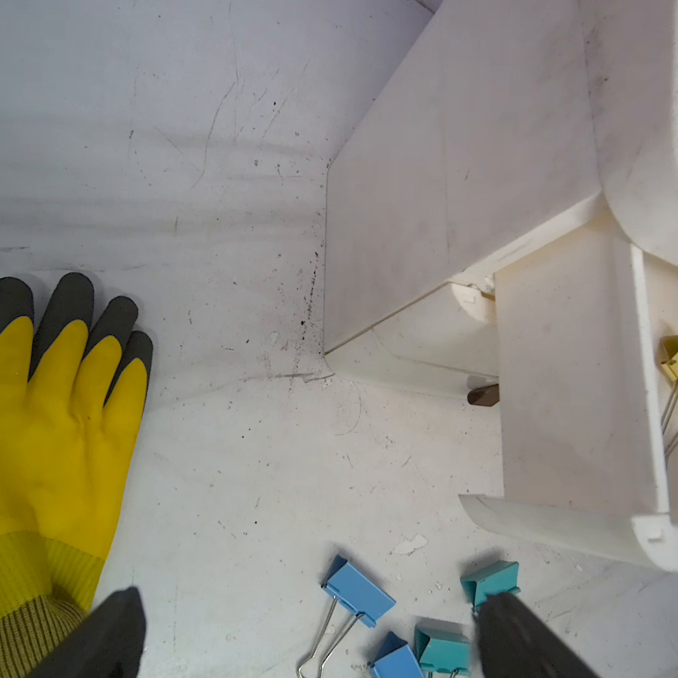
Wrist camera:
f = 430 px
The blue binder clip located at x=351, y=589 is positioned to the gripper's right.
Along the camera's viewing axis, the blue binder clip located at x=351, y=589 is 12.3 inches out.
